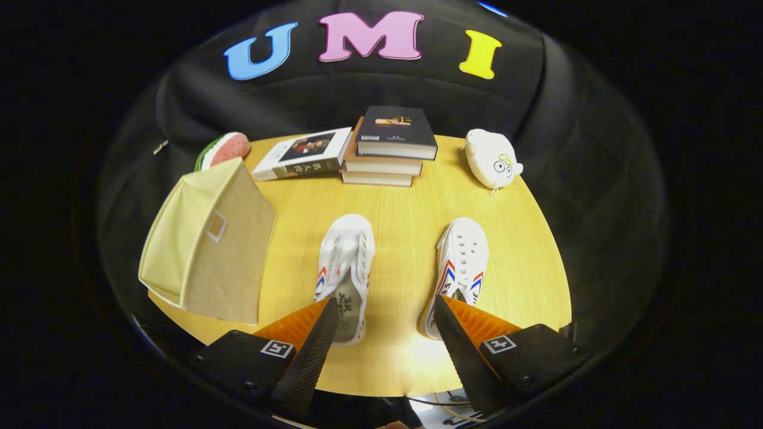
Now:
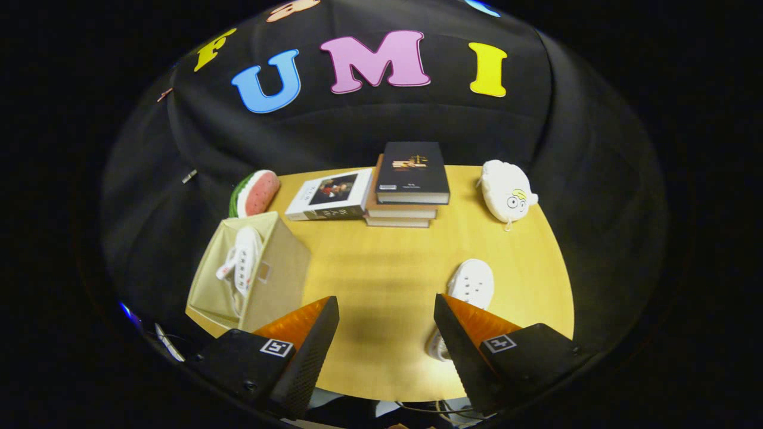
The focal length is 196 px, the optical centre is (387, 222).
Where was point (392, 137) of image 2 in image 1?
[375, 104]
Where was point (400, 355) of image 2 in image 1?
[390, 338]
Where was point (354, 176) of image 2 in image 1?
[331, 134]
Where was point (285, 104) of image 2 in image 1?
[269, 71]
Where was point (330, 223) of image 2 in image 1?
[301, 182]
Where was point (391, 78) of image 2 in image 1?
[382, 51]
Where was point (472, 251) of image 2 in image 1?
[459, 213]
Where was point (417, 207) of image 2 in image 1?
[401, 161]
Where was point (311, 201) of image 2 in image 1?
[282, 158]
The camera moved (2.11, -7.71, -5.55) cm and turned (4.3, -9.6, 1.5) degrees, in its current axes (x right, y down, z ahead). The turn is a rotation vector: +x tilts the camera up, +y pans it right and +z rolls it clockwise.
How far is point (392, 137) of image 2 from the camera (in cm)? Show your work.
Same point in image 1: (375, 104)
Lens distortion: too large to triangulate
Estimated depth ≈ 72.5 cm
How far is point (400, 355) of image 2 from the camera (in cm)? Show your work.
Same point in image 1: (390, 338)
Lens distortion: too large to triangulate
Estimated depth ≈ 28.8 cm
